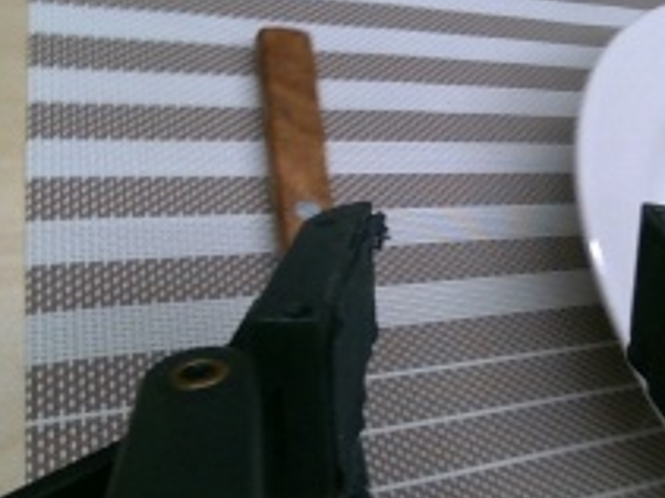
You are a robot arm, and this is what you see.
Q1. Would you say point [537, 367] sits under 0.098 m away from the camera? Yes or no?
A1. No.

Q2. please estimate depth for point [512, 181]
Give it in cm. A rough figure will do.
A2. Depth: 20 cm.

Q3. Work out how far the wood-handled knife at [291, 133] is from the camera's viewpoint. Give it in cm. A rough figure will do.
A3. Somewhere near 19 cm.

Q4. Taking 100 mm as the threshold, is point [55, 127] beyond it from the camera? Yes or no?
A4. Yes.

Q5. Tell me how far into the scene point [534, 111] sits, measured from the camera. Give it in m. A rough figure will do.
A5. The depth is 0.22 m.

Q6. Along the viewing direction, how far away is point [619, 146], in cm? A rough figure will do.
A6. Point [619, 146] sits about 18 cm away.

